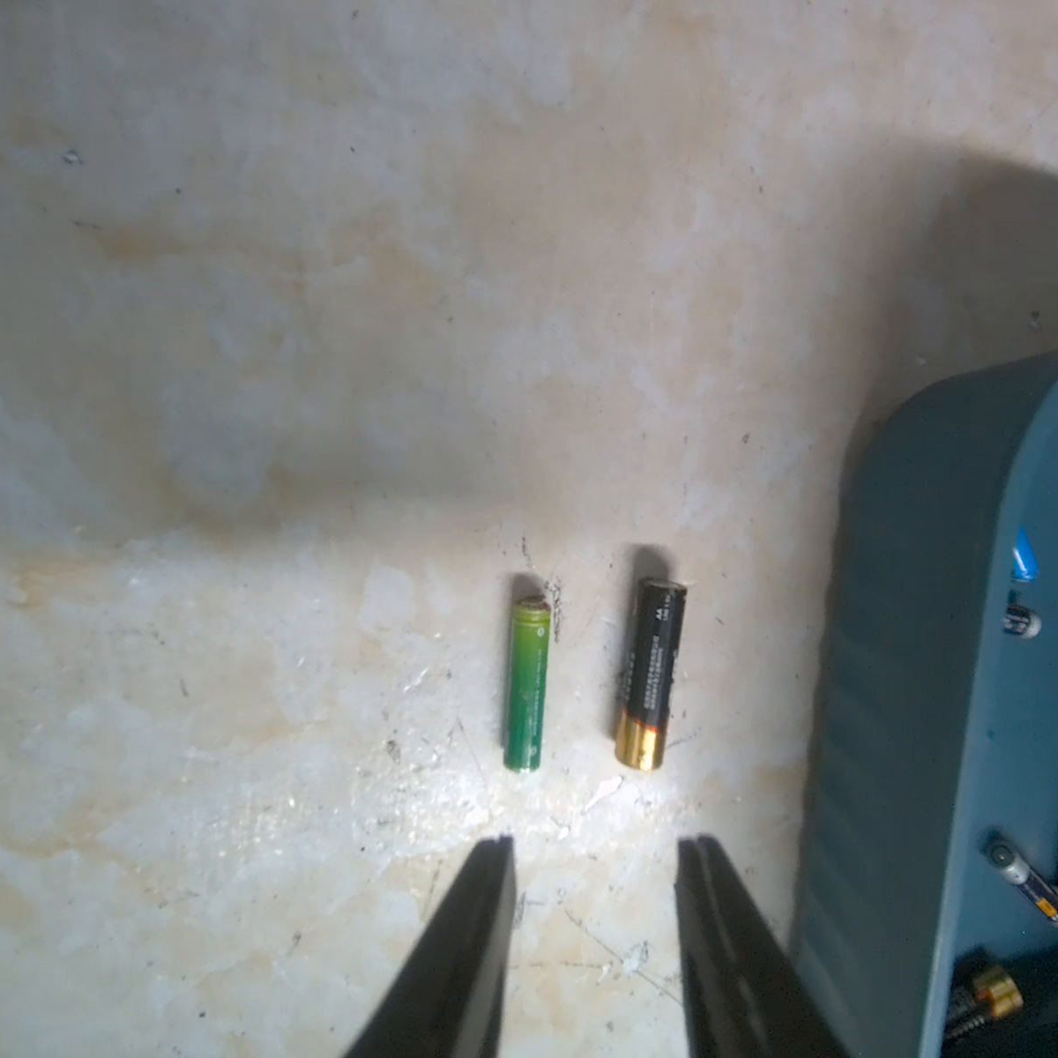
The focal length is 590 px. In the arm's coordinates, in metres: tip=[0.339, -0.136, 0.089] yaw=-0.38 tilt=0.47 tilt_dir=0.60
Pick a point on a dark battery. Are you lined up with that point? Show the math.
Dark battery: pixel (659, 614)
Going straight down, the gripper lands at: (543, 711)
Error right in the picture: about 0.030 m
Error up in the picture: about 0.024 m
Picture right, in the arm's axes = (cos(yaw), sin(yaw)) = (cos(-0.38), sin(-0.38)) = (0.929, -0.371)
Picture up, in the arm's axes = (-sin(yaw), cos(yaw)) = (0.371, 0.929)
Move = error right * picture right + error up * picture up = 0.030 * (0.929, -0.371) + 0.024 * (0.371, 0.929) = (0.037, 0.011) m
Target = tip + move = (0.339, -0.136) + (0.037, 0.011) = (0.376, -0.125) m
Length of the move = sqrt(0.037^2 + 0.011^2) = 0.039 m
Lined up (within 0.02 m)? 0.039 >= 0.02, so no
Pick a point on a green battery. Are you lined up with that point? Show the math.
Green battery: pixel (529, 629)
Going straight down, the gripper lands at: (543, 711)
Error right in the picture: about -0.004 m
Error up in the picture: about 0.021 m
Picture right, in the arm's axes = (cos(yaw), sin(yaw)) = (cos(-0.38), sin(-0.38)) = (0.929, -0.371)
Picture up, in the arm's axes = (-sin(yaw), cos(yaw)) = (0.371, 0.929)
Move = error right * picture right + error up * picture up = -0.004 * (0.929, -0.371) + 0.021 * (0.371, 0.929) = (0.004, 0.021) m
Target = tip + move = (0.339, -0.136) + (0.004, 0.021) = (0.343, -0.115) m
Length of the move = sqrt(0.004^2 + 0.021^2) = 0.021 m
Lined up (within 0.02 m)? 0.021 >= 0.02, so no
